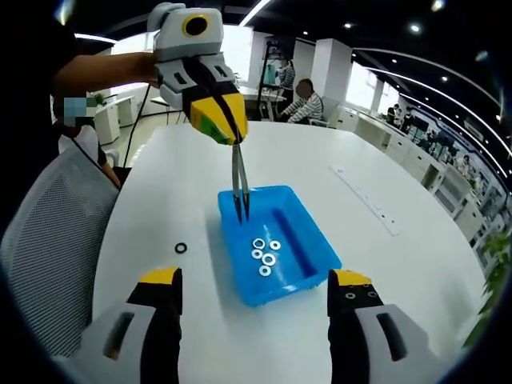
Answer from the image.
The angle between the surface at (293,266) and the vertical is 90 deg.
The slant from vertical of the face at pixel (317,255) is 7 deg.
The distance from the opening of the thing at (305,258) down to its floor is 5.0 centimeters.
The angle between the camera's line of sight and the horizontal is 38 deg.
